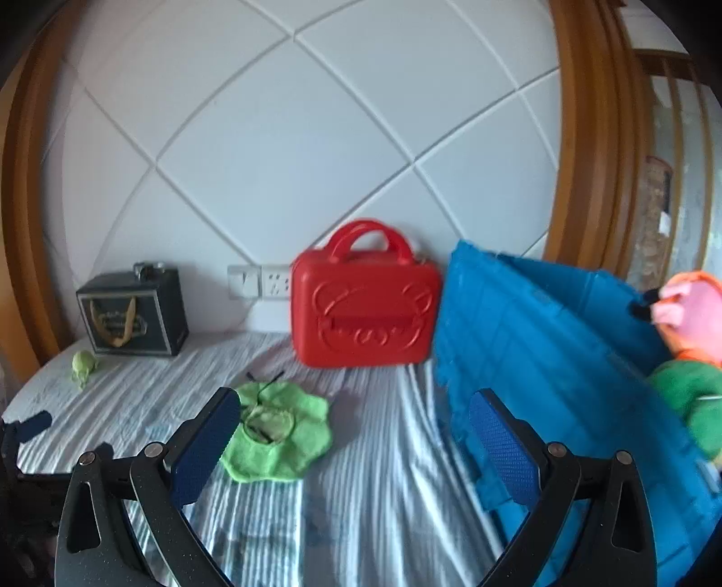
How far is the spot at column 406, row 263 from the spot at column 165, row 394, in millimetres? Answer in JSON.
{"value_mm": 542}

camera to the spot at column 140, row 300 distance pls
Measure in millimetres. Answer in JSON.
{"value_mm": 444}

Estimate how far from the lens the spot at column 308, row 289 is. Measure in millimetres. Answer in JSON.
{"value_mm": 466}

Is the gap between the camera and the spot at column 407, row 396 smaller than 200 millimeters? Answer in JSON.
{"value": false}

depth of the spot at column 562, row 436
Measure in millimetres. Answer in JSON.
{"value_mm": 161}

